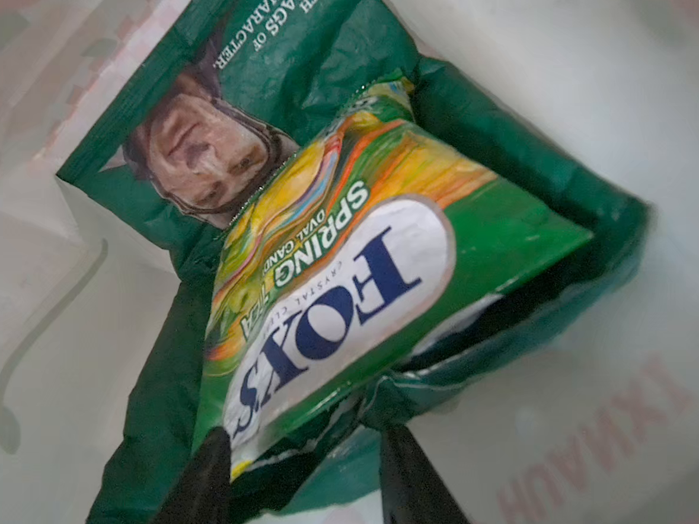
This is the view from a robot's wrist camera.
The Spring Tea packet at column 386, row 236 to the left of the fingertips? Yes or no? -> No.
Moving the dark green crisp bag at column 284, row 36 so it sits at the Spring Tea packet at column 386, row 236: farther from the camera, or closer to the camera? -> Closer.
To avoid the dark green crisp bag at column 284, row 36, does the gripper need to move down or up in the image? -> Down.
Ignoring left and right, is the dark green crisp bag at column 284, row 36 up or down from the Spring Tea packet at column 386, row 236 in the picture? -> Up.
